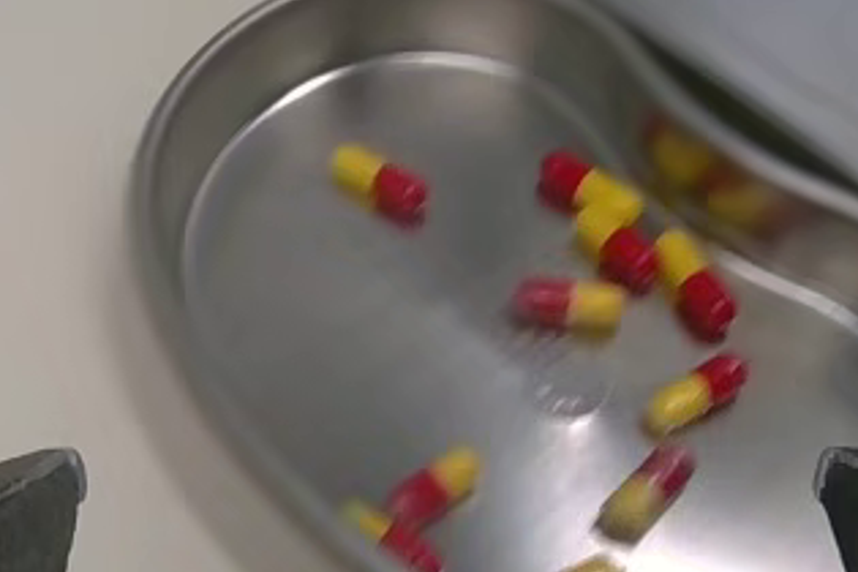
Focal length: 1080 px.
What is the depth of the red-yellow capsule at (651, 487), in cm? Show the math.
Real size ≈ 2.0 cm
Edges: (610, 535), (686, 449)
Size in the image = √((686 − 610)² + (535 − 449)²) = 115 px
Distance from the camera = focal length × real size ÷ size in the image = 1080 × 2.0 ÷ 115 = 18.8 cm
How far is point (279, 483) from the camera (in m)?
0.163
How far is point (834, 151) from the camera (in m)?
0.196
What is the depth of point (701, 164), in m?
0.210
